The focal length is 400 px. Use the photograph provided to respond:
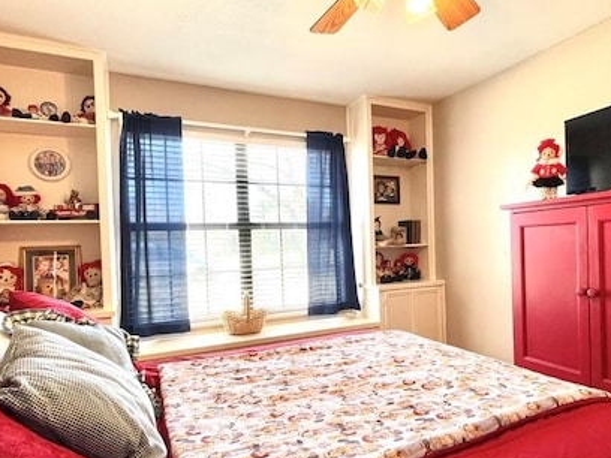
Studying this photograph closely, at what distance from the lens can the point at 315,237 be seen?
3431 mm

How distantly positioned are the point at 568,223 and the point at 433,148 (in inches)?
70.7

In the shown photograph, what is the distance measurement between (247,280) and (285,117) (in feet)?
4.70

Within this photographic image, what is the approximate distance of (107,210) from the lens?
2.66 m

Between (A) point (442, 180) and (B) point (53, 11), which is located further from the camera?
(A) point (442, 180)

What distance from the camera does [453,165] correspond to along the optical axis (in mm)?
3455

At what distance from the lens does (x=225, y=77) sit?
306 centimetres

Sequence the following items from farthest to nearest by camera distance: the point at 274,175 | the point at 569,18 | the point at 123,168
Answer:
the point at 274,175
the point at 123,168
the point at 569,18

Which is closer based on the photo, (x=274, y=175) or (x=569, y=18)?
(x=569, y=18)

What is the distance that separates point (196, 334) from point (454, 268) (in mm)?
2242

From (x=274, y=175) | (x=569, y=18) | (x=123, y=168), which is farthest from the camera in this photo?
(x=274, y=175)

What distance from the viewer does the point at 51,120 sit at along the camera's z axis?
8.56ft

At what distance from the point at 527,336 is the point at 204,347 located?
2.07 metres

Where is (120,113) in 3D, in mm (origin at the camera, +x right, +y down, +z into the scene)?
(-1276, -801, 2933)

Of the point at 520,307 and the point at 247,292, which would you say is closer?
the point at 520,307

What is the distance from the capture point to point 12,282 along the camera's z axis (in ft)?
8.38

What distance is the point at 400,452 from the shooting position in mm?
929

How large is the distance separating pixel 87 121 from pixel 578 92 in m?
3.12

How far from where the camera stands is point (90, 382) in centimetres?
89

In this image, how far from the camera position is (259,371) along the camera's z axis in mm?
1655

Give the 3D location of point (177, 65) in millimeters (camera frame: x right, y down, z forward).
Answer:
(-864, -1120, 2877)

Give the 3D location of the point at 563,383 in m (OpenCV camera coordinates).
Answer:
(0.92, 0.55, 1.31)

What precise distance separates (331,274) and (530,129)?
1898 mm
